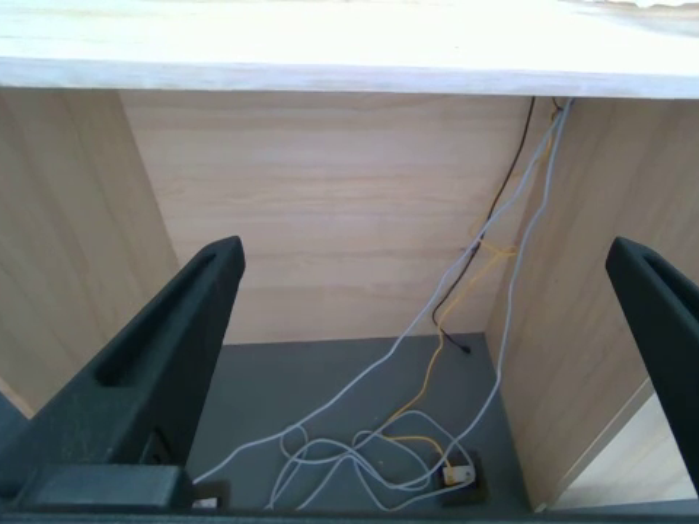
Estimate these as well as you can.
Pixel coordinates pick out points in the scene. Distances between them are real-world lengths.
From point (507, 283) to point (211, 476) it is 78.3cm.
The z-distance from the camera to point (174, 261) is 104.1cm.
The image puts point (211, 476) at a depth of 107.9cm.
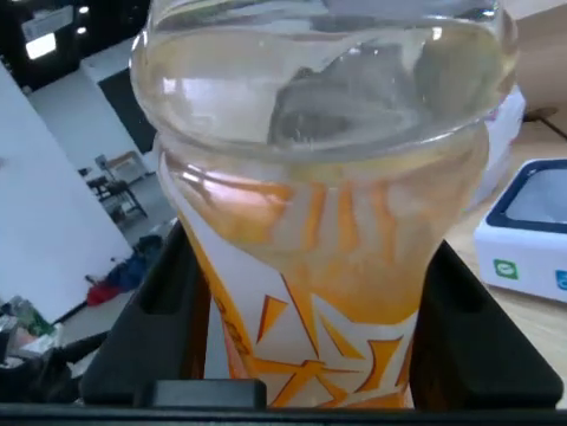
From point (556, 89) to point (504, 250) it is 43.1cm.
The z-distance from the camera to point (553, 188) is 32.8cm.
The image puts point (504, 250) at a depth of 32.1cm.
